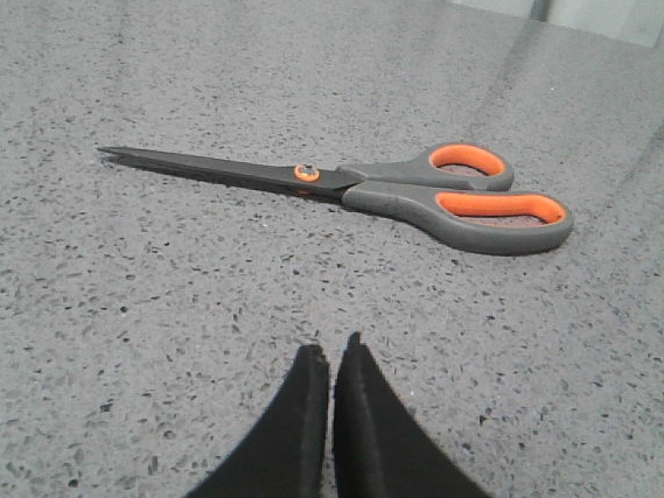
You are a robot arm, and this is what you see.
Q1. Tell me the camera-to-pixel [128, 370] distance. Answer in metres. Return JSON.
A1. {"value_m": 0.161}

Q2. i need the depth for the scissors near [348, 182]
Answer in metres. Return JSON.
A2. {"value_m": 0.247}

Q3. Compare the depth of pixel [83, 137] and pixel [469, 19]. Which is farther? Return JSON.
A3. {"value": "pixel [469, 19]"}

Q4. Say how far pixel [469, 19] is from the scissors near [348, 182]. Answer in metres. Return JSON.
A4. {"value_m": 0.371}

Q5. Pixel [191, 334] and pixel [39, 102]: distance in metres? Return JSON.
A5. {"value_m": 0.153}

